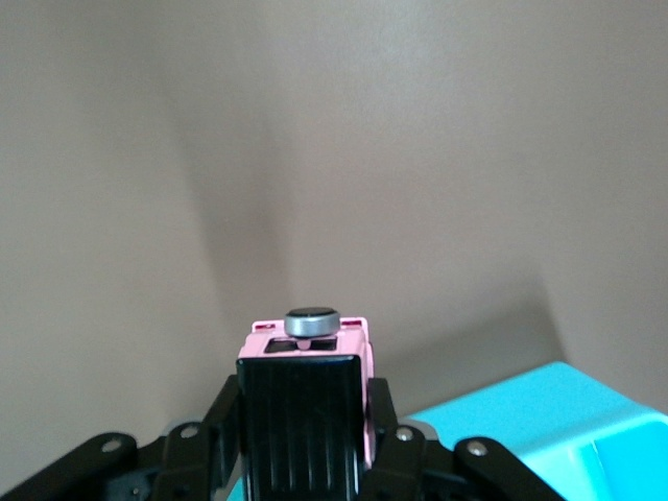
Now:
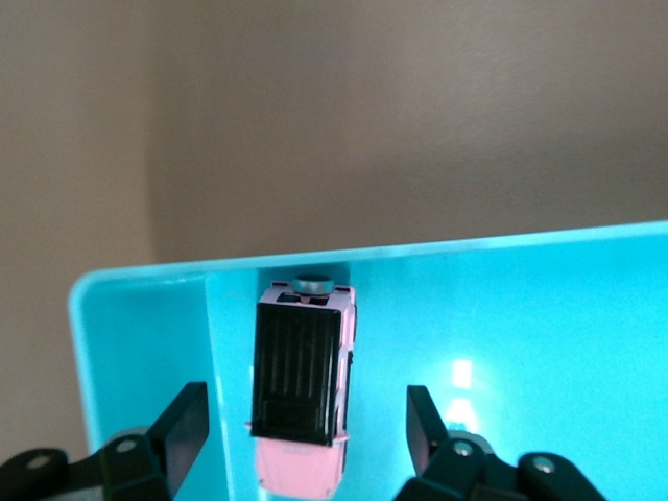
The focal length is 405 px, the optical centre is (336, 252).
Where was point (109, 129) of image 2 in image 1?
[135, 415]
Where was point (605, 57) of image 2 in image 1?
[466, 277]
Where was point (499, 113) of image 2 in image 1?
[407, 331]
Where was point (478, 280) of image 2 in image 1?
hidden
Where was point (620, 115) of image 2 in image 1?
[487, 311]
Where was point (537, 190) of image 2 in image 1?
[447, 373]
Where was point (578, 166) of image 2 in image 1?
[470, 350]
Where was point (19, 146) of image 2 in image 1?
[72, 444]
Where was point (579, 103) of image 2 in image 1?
[458, 311]
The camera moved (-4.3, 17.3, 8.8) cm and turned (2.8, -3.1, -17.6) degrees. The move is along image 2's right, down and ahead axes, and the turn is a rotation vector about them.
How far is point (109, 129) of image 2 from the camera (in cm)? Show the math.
In image 1: (135, 415)
Lens distortion: small
Corrected for the turn = (135, 415) rotated by (-2.8, 3.1, 17.6) degrees = (116, 368)
Parallax in y = 368 - 129 = 239 px
Pixels from centre = 368 - 252 = 116 px
Depth = (focal length * move down - pixels from centre * move ahead) / parallax = (405 * 17.3 - 116 * 8.8) / 239 = (7006.5 - 1020.8) / 239 = 5985.7 / 239 = 25.0 cm
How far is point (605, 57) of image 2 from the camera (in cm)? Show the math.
In image 1: (466, 277)
Lens distortion: small
Corrected for the turn = (466, 277) rotated by (-2.8, 3.1, 17.6) degrees = (474, 340)
Parallax in y = 340 - 57 = 283 px
Pixels from centre = 340 - 252 = 88 px
Depth = (focal length * move down - pixels from centre * move ahead) / parallax = (405 * 17.3 - 88 * 8.8) / 283 = (7006.5 - 774.4) / 283 = 6232.1 / 283 = 22.0 cm
